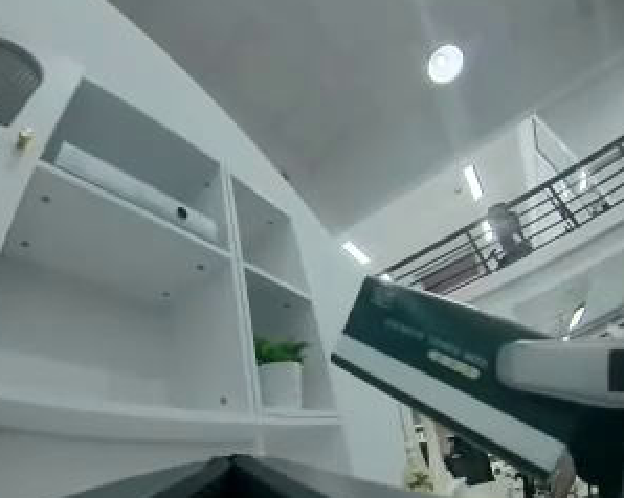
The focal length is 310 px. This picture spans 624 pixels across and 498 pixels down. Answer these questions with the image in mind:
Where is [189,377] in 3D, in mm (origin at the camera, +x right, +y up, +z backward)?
(-230, -249, -543)

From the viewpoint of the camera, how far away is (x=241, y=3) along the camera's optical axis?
3.136 meters

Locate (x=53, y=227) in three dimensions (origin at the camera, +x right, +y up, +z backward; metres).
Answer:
(-0.419, 0.051, -0.412)

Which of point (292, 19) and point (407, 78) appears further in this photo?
point (407, 78)

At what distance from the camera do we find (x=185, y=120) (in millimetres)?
1402

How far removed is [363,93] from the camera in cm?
418.1

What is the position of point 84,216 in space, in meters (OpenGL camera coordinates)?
(-0.356, 0.064, -0.422)

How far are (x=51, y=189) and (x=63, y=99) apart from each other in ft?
0.615

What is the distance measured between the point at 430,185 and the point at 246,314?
5.107 m

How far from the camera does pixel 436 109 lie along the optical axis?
174.97 inches

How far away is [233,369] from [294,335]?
0.307m

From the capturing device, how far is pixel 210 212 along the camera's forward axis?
0.725 metres

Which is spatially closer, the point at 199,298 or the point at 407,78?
the point at 199,298

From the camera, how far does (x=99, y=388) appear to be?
449mm

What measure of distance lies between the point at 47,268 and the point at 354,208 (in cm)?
514.7

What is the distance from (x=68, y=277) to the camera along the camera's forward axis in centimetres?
50.4

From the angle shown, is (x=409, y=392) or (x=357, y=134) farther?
(x=357, y=134)

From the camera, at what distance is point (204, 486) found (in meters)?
0.077

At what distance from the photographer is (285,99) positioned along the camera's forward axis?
13.327ft

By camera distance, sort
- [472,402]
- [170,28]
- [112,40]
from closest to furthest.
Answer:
[472,402], [112,40], [170,28]

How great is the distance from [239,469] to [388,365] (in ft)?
0.483

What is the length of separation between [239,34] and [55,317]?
3.967 meters

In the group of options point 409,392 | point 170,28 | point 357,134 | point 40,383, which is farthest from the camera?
point 357,134
